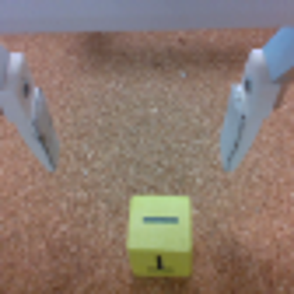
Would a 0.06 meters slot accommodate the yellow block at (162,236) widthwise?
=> yes
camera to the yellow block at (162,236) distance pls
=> 0.198 meters
